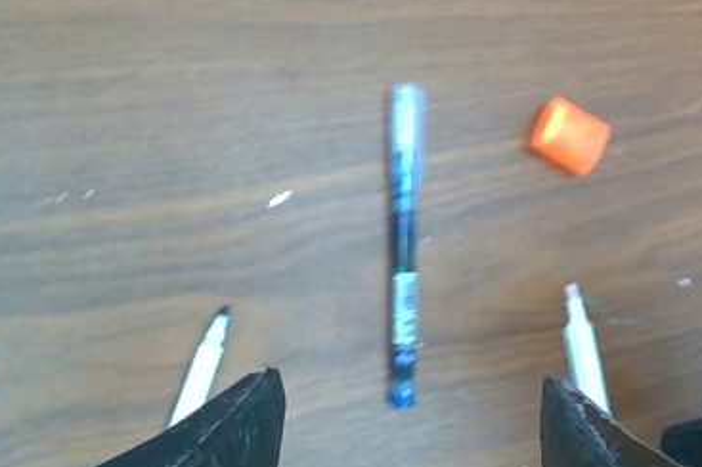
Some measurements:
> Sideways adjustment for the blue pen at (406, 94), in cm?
1.0cm to the left.
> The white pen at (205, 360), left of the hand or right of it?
Left.
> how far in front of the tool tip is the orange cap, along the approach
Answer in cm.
About 20.2cm.
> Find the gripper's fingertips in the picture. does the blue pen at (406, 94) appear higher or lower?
Higher.
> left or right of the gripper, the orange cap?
Right.
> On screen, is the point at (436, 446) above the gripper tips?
No.
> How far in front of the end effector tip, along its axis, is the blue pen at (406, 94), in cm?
About 19.8cm.
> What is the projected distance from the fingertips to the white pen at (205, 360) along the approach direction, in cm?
About 9.0cm.
